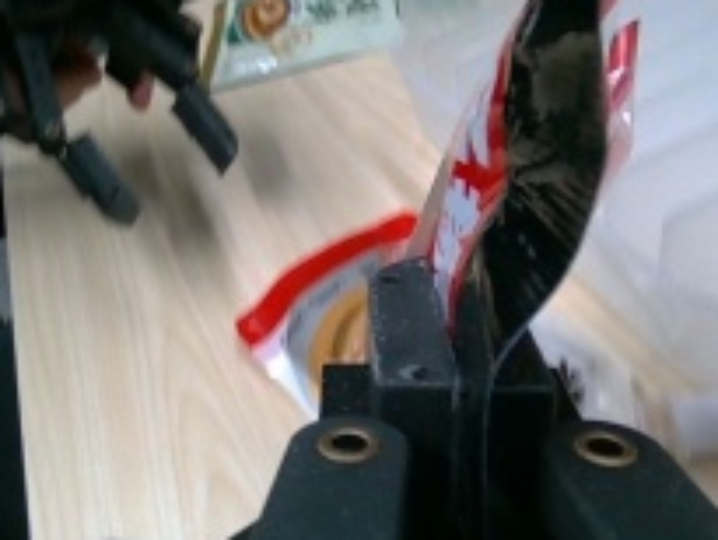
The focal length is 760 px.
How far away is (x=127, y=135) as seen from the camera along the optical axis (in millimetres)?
473

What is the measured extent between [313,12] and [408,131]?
6.37 inches

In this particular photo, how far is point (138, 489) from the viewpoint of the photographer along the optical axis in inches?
10.79

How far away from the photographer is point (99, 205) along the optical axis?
0.316m

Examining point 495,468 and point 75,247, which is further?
point 75,247

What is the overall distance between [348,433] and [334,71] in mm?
415

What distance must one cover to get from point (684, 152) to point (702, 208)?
106mm

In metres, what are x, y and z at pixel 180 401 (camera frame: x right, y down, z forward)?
(-0.071, 0.052, 0.301)

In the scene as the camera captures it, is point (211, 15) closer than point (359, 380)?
No

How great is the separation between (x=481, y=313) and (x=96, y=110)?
48.5 centimetres

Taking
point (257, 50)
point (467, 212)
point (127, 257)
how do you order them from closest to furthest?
point (467, 212) → point (127, 257) → point (257, 50)

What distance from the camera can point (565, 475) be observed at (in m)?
0.066

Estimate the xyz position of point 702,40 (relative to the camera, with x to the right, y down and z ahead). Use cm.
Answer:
(15.5, -10.4, 34.2)

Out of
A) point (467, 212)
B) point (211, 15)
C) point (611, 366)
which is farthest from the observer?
point (211, 15)

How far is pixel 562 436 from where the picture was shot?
7.2 cm

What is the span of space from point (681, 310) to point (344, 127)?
0.781ft

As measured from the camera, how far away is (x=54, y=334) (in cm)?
34.9

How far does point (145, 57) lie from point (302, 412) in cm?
18.0

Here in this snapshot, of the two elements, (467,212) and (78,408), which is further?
(78,408)

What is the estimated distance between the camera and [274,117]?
1.453ft

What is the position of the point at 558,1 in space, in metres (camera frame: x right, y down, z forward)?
(0.019, -0.026, 0.074)

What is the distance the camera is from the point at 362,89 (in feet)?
1.438

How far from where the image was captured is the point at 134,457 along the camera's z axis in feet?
0.937
